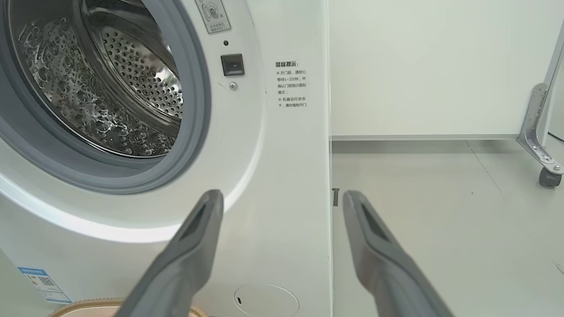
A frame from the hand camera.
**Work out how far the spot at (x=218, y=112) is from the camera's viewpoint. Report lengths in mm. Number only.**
338

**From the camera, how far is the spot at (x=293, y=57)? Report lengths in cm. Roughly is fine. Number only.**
29

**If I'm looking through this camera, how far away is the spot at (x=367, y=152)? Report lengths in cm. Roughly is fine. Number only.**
103

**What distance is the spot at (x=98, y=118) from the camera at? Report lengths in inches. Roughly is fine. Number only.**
24

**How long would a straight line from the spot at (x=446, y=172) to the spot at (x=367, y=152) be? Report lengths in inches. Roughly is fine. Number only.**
10

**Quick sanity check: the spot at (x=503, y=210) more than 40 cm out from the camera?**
yes

